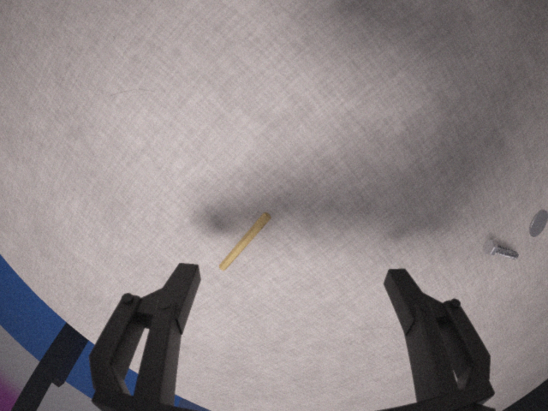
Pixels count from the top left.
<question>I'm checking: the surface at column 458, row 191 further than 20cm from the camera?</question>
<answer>no</answer>
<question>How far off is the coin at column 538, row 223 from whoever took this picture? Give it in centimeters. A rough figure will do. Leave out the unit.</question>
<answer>12</answer>
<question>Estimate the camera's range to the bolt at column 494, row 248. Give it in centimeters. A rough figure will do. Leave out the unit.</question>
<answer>12</answer>
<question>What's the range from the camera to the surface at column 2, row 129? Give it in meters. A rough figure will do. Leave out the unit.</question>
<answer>0.11</answer>
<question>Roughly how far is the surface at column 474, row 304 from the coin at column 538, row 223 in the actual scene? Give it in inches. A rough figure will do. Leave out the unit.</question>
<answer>3</answer>
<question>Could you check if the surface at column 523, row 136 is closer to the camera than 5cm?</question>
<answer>no</answer>
